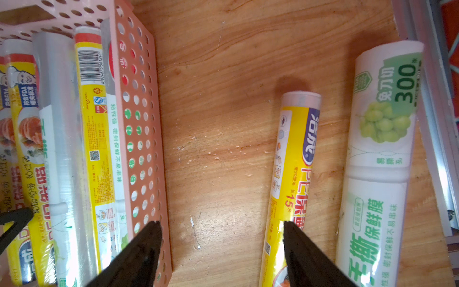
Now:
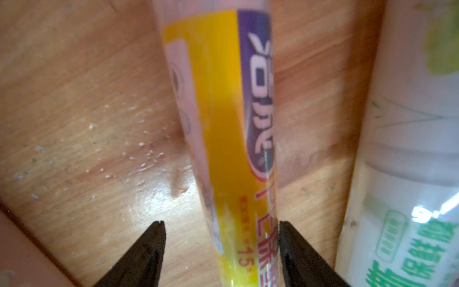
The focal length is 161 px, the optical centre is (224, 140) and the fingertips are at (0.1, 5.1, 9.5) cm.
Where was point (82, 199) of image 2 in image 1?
[199, 167]
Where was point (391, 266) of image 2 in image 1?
[360, 234]
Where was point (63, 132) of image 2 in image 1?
[207, 133]
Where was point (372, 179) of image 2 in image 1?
[349, 183]
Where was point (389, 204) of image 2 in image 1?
[355, 194]
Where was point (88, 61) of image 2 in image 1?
[230, 109]
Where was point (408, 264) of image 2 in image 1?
[367, 230]
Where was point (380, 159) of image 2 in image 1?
[351, 172]
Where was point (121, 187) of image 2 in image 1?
[219, 165]
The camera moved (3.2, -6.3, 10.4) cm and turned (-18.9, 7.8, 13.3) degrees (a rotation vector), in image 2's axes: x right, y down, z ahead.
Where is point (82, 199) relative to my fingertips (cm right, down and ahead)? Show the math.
Same point in image 1: (199, 167)
Lens distortion: small
With the camera's turn undone = (199, 167) rotated by (18.9, -7.8, -13.3) degrees = (177, 122)
Parallax in x = 177 − 82 = 95 px
Pixels from centre = 177 − 224 = -47 px
Depth = (focal length × move right − pixels from centre × move ahead) ÷ parallax = (161 × 3.2 − (-47) × 10.4) ÷ 95 = (515.2 − (-488.8)) ÷ 95 = 1004 ÷ 95 = 10.6 cm
Right of the camera ≈ -9.4 cm
Down from the camera ≈ 3.6 cm
Offset = (right, down, depth) − fingertips = (-9.4, 3.6, 10.6) − (0.1, 5.1, 9.5) = (-9.5, -1.5, 1.1) cm
Between the fingers? no
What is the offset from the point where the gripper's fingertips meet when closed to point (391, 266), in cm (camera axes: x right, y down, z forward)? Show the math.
Same point in image 1: (360, 234)
Lens distortion: small
With the camera's turn undone = (360, 234) rotated by (18.9, -7.8, -13.3) degrees = (325, 143)
Parallax in y = 143 − 266 = -123 px
Pixels from centre = 143 − 140 = 3 px
Depth = (focal length × move down − pixels from centre × move ahead) ÷ parallax = (161 × (-6.3) − 3 × 10.4) ÷ (-123) = (-1014.3 − 31.2) ÷ (-123) = -1045.5 ÷ (-123) = 8.5 cm
Right of the camera ≈ 8.8 cm
Down from the camera ≈ 6.2 cm
Offset = (right, down, depth) − fingertips = (8.8, 6.2, 8.5) − (0.1, 5.1, 9.5) = (8.7, 1.1, -1.0) cm
Between the fingers? no
